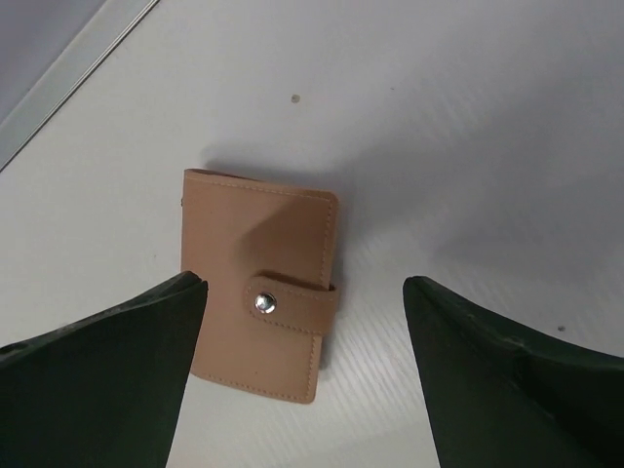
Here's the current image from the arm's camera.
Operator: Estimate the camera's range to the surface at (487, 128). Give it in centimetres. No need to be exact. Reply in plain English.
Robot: The distance between the lens and the surface at (487, 128) is 17 centimetres.
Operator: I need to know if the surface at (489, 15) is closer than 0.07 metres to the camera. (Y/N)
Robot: N
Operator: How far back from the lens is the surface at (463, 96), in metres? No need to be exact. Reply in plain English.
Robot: The range from the camera to the surface at (463, 96) is 0.17 metres.
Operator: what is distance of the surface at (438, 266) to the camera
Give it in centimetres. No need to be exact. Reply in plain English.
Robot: The surface at (438, 266) has a depth from the camera of 19 centimetres.
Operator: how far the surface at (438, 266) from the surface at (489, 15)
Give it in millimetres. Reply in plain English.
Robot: The surface at (438, 266) and the surface at (489, 15) are 111 millimetres apart.
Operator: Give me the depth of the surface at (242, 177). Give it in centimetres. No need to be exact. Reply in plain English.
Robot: The surface at (242, 177) appears at a camera distance of 19 centimetres.
